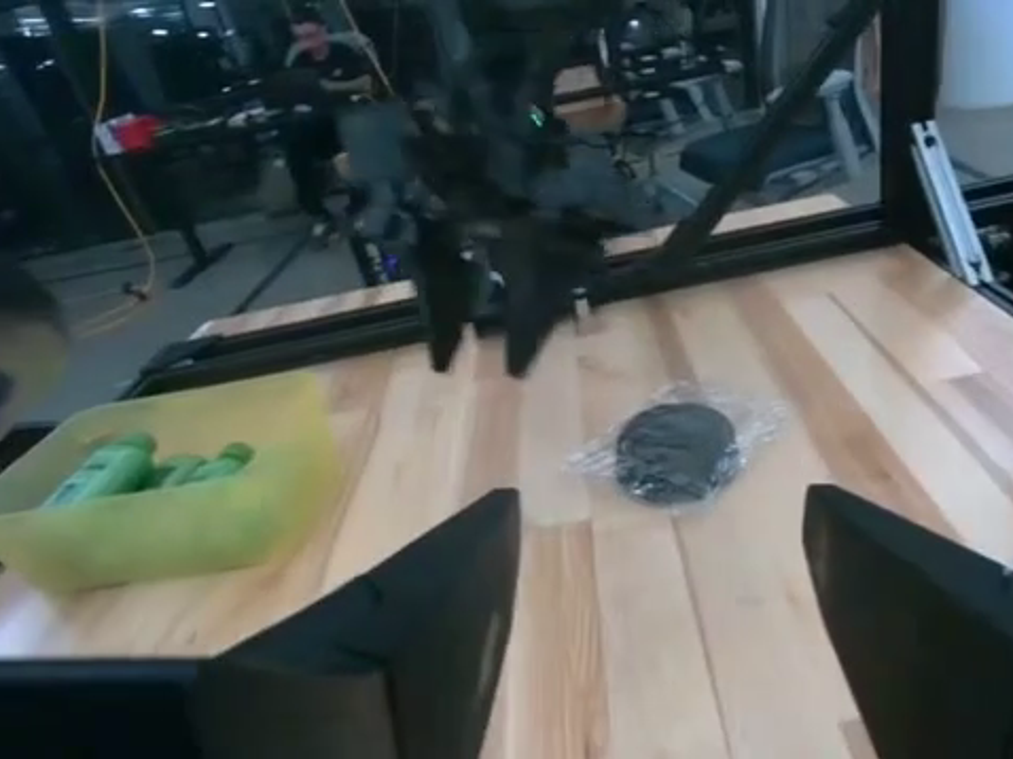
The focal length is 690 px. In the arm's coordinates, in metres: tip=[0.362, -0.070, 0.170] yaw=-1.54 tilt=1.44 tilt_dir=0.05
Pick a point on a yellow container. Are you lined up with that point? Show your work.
Yellow container: pixel (210, 526)
Where the gripper would land, going straight down: below the picture
Offset right in the picture ≈ -0.269 m
Offset up in the picture ≈ 0.223 m
Picture right, in the arm's axes = (cos(yaw), sin(yaw)) = (cos(-1.54), sin(-1.54)) = (0.031, -1.000)
Picture up, in the arm's axes = (-sin(yaw), cos(yaw)) = (1.000, 0.031)
Move = offset right · picture right + offset up · picture up = -0.269 · (0.031, -1.000) + 0.223 · (1.000, 0.031) = (0.215, 0.276) m
Target = tip + move = (0.362, -0.070) + (0.215, 0.276) = (0.577, 0.206) m
Length of the move = √(0.215² + 0.276²) = 0.350 m
Lined up (within 0.02 m)? 0.350 ≥ 0.02, so no
